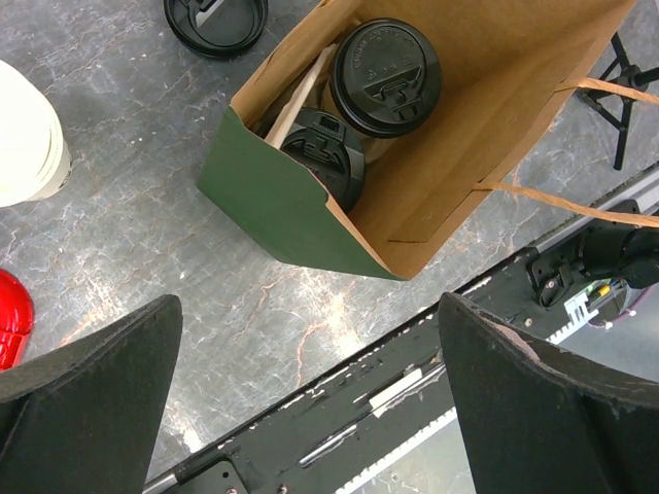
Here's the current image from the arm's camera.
Pixel column 443, row 373 has a depth from the camera of 0.520 meters.
Pixel column 12, row 78 appears at a camera distance of 0.246 meters.
Pixel column 273, row 165 appears at a camera distance of 0.196 meters.
Straight-line distance, pixel column 12, row 78 to pixel column 273, row 165: 0.175 meters.
From the viewpoint of this photo, pixel column 420, row 203 is 0.258 meters away.
Weighing pixel column 168, row 124 against pixel column 159, row 354 for camera distance, the nearer is pixel column 159, row 354.
